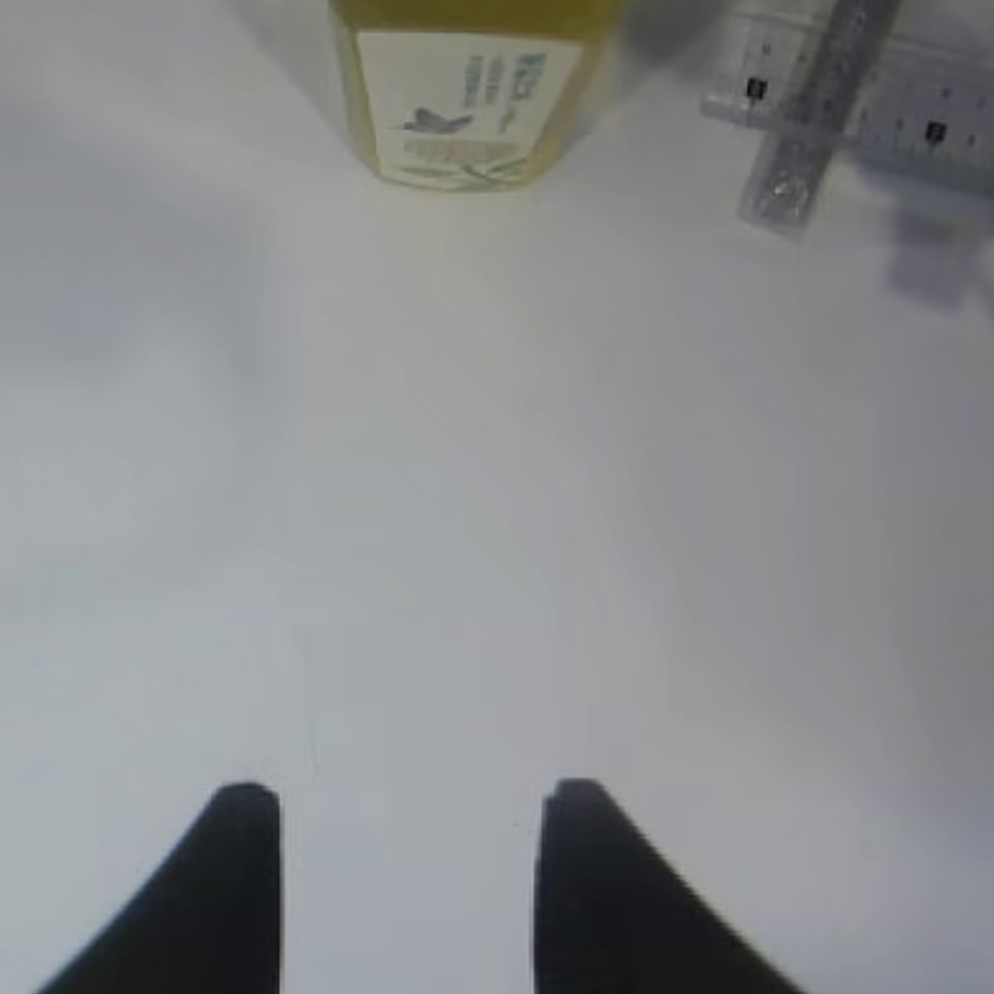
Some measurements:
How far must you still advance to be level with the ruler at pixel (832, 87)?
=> Approximately 10.9 inches.
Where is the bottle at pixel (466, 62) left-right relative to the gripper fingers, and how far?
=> Looks like 0.5 inches right.
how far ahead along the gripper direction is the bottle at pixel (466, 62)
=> 6.6 inches in the pointing direction.
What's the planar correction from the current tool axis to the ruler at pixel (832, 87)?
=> The gripper should go 4.8 inches right and 2.5 inches up.
